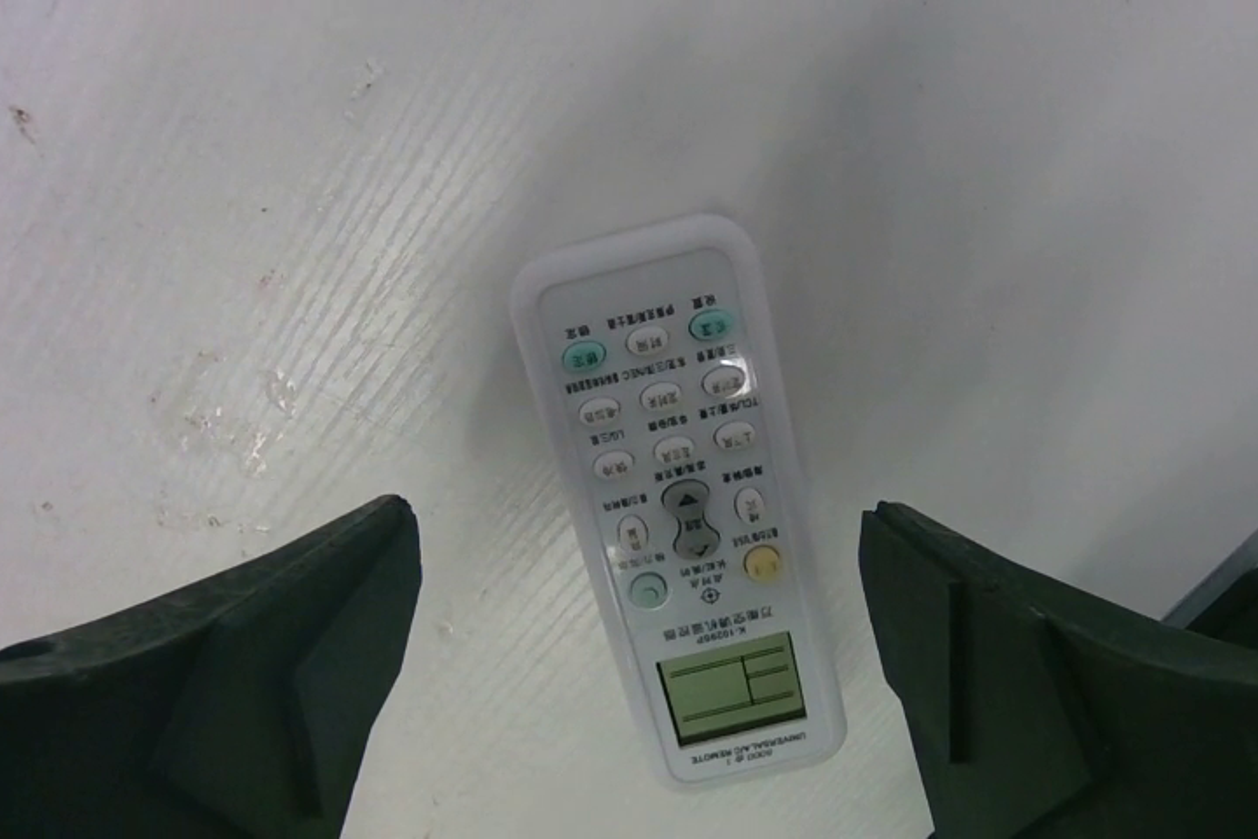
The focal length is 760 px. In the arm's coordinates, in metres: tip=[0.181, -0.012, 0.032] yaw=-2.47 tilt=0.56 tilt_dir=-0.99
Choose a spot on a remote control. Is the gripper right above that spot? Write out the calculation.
Remote control: at (636, 306)
Spot straight below the gripper: (637, 491)
Error right in the picture ≈ 0.001 m
Error up in the picture ≈ 0.039 m
Picture right, in the arm's axes = (cos(yaw), sin(yaw)) = (cos(-2.47), sin(-2.47)) = (-0.783, -0.622)
Picture up, in the arm's axes = (-sin(yaw), cos(yaw)) = (0.622, -0.783)
Move = error right × picture right + error up × picture up = 0.001 × (-0.783, -0.622) + 0.039 × (0.622, -0.783) = (0.023, -0.031) m
Goal = tip + move = (0.181, -0.012) + (0.023, -0.031) = (0.204, -0.043) m
Distance to move = √(0.023² + (-0.031)²) = 0.039 m
Lined up (within 0.02 m)? 0.039 ≥ 0.02, so no
